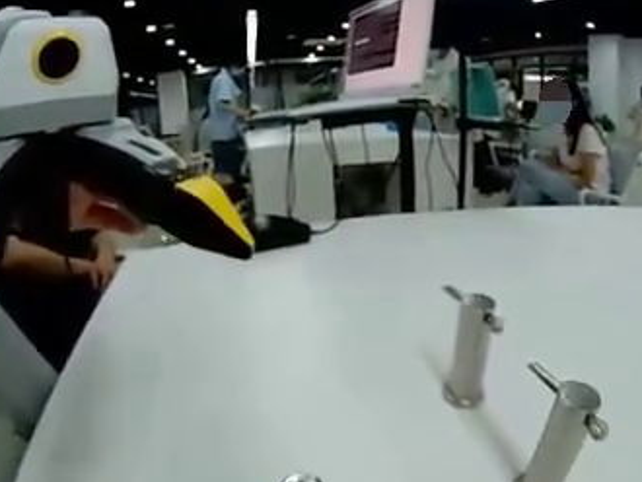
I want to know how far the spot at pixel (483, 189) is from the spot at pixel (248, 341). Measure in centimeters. 283.1cm
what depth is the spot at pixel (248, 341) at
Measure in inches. 11.8in
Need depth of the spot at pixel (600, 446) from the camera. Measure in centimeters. 16.9cm
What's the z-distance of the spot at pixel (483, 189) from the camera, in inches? 110.7in
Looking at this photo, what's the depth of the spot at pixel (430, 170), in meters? 1.986m
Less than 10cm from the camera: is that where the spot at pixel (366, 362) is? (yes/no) no
